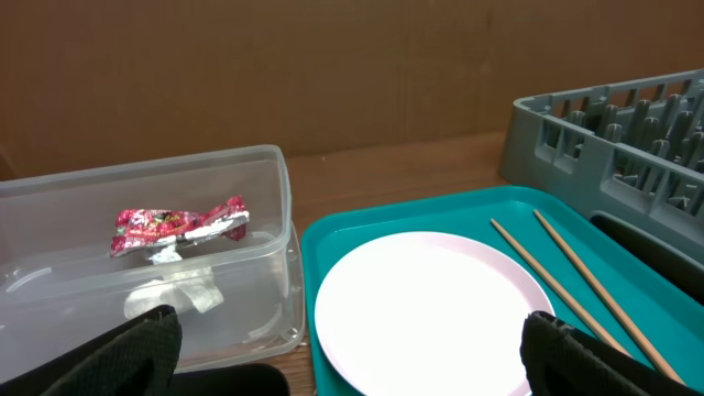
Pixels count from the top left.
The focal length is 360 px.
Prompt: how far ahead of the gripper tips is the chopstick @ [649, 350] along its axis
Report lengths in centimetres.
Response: 11.2 cm

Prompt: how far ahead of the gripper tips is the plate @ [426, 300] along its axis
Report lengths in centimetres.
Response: 17.0 cm

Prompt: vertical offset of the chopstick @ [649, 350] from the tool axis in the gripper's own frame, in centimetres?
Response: down 13.9 cm

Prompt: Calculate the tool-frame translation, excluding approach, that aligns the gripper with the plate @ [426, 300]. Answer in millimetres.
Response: right 64 mm; down 144 mm

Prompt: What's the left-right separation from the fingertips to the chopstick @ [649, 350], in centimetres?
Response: right 21.5 cm

